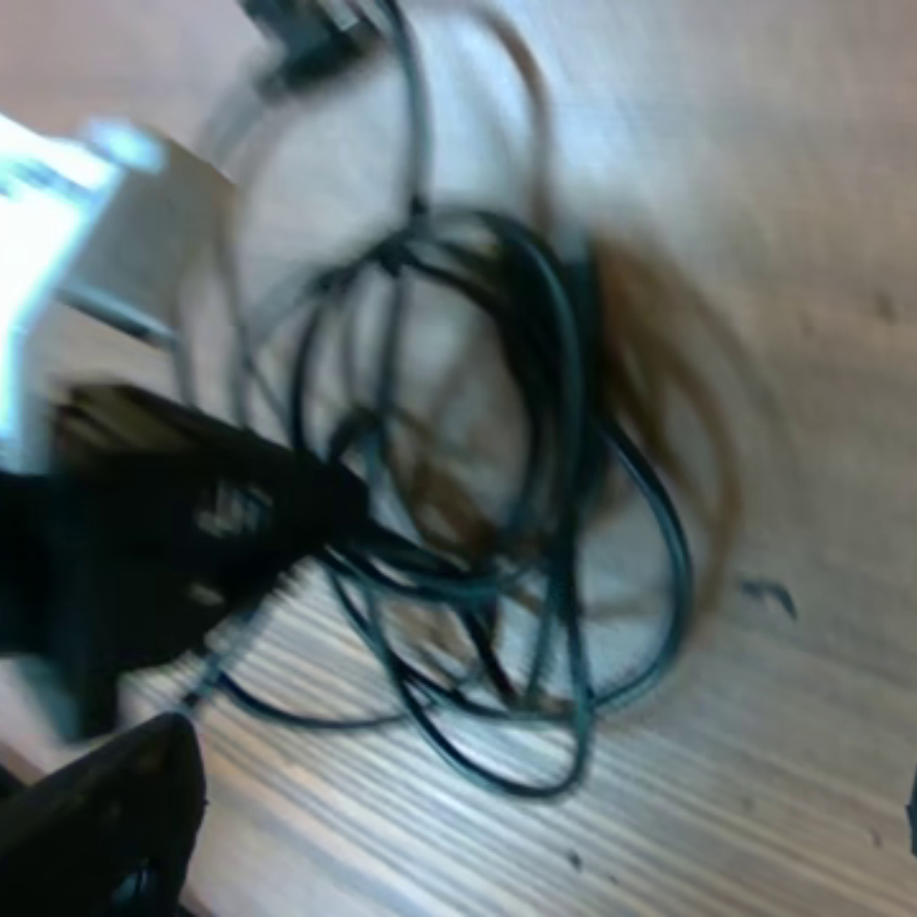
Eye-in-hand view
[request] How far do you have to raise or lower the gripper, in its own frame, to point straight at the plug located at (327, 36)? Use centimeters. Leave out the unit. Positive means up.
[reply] 8.5
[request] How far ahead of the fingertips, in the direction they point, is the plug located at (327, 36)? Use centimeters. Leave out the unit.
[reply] 23.6
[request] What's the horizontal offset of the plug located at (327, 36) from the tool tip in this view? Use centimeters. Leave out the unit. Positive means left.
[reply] 8.3
